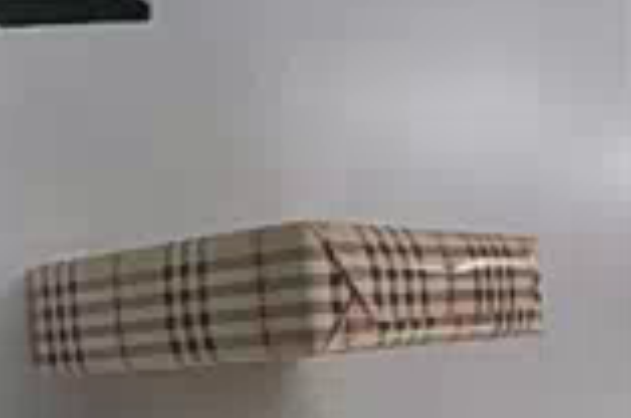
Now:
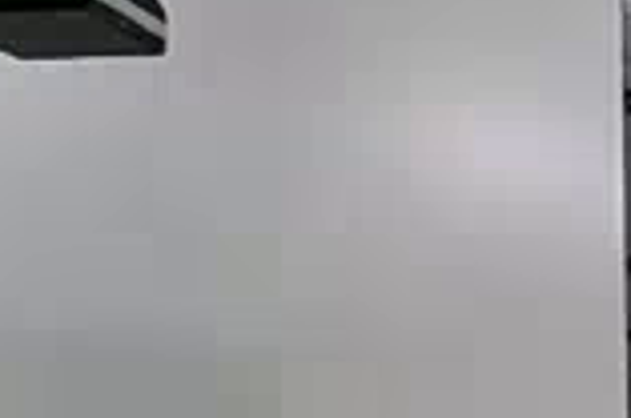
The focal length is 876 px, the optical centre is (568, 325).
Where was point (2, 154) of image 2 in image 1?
[38, 76]
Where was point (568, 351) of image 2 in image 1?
[600, 307]
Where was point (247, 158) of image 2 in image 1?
[295, 90]
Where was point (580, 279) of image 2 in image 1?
[609, 230]
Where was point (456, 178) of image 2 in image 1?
[494, 120]
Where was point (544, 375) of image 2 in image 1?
[580, 332]
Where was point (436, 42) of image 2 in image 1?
out of view
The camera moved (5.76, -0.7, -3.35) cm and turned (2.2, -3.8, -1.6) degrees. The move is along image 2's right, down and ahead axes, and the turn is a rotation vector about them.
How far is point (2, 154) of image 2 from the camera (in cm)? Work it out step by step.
Match in image 1: (38, 76)
Lens distortion: too large to triangulate
Depth ≈ 28.1 cm
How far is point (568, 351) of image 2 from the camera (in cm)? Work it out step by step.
Match in image 1: (600, 307)
Lens distortion: small
With the camera's turn undone = (600, 307) rotated by (-2.2, 3.8, 1.6) degrees = (658, 342)
Disparity in x = 658 - 568 = 90 px
Pixels from centre = 658 - 568 = 90 px
Depth = (focal length · move right - pixels from centre · move ahead) / disparity = (876 · 5.76 - 90 · (-3.35)) / 90 = (5045.76 - (-301.5)) / 90 = 5347.26 / 90 = 59.4 cm
